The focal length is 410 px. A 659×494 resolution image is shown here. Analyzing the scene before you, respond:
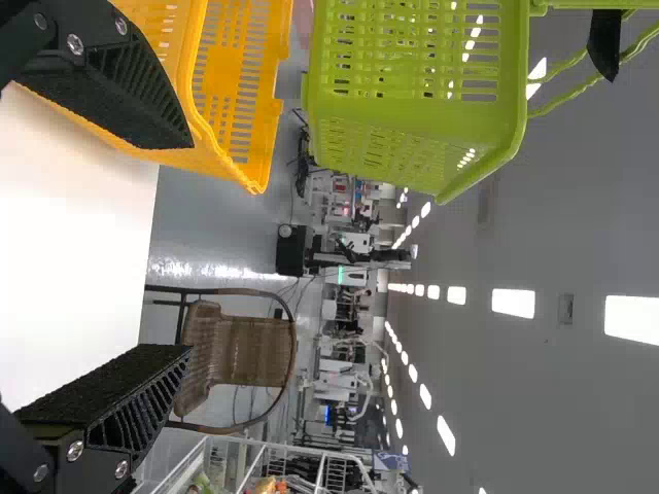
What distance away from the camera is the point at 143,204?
61.1 cm

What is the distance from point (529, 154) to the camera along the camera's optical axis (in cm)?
436.1

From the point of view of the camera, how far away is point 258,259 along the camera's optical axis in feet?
12.835

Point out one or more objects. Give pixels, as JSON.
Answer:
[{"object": "green basket", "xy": [412, 83]}]

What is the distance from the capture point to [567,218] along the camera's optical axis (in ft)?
11.401

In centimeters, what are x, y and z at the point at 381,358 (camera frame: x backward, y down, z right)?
(-858.5, 241.9, 100.3)

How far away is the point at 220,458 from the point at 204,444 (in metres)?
1.446

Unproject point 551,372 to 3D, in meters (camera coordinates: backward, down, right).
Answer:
(-3.490, 1.108, 1.883)

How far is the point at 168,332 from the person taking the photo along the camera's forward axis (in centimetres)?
219.9

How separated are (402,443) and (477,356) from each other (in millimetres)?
4257

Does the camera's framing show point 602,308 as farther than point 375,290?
No

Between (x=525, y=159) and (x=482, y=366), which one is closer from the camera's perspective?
(x=525, y=159)

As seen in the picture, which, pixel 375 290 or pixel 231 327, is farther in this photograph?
pixel 375 290

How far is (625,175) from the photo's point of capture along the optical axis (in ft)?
9.088

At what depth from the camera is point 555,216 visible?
368.3 cm

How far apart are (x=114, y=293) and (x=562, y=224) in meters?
3.785

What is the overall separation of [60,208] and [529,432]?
4.350 meters

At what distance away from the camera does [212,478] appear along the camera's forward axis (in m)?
2.995
